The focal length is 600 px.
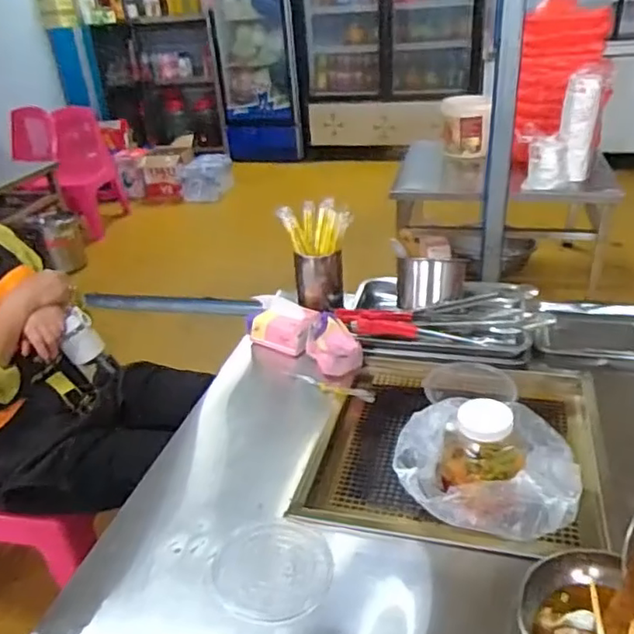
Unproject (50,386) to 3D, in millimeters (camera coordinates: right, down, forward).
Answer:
(-500, 130, 1128)

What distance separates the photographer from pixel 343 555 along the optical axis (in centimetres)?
72.8

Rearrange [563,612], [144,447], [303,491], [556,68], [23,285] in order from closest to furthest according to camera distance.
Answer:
[563,612] → [303,491] → [23,285] → [144,447] → [556,68]

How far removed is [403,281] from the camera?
46.73 inches

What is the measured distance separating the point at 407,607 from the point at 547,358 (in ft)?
1.909

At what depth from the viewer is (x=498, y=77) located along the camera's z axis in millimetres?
1788

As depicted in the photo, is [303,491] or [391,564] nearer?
[391,564]

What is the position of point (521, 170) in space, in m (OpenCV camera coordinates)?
(0.714, -0.511, 2.091)

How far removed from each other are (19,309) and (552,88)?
1946 millimetres

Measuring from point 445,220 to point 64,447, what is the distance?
1.987m

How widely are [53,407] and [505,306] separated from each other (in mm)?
895

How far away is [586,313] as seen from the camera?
121.1 cm

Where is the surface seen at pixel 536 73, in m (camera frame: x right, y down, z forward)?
(0.795, -0.880, 2.175)

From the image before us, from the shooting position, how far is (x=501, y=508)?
746mm

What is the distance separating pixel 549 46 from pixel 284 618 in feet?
7.067

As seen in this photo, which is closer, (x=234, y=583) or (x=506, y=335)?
(x=234, y=583)

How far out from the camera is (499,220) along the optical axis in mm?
2002

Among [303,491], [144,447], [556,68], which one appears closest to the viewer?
[303,491]

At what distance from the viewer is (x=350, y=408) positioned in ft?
3.359

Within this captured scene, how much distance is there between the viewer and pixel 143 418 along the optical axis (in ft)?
3.930

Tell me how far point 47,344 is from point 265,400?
408 mm

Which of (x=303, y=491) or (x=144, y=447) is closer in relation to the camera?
(x=303, y=491)

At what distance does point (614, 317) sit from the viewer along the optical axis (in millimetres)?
1183
